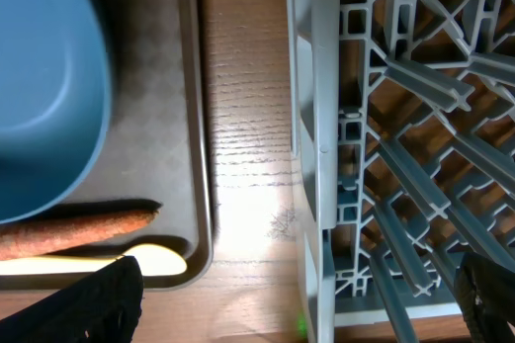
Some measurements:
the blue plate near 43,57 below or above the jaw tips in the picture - Above
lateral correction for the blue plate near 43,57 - Left
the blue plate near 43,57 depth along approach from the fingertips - 12.8 cm
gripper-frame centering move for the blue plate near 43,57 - Left by 15.1 cm; up by 5.1 cm
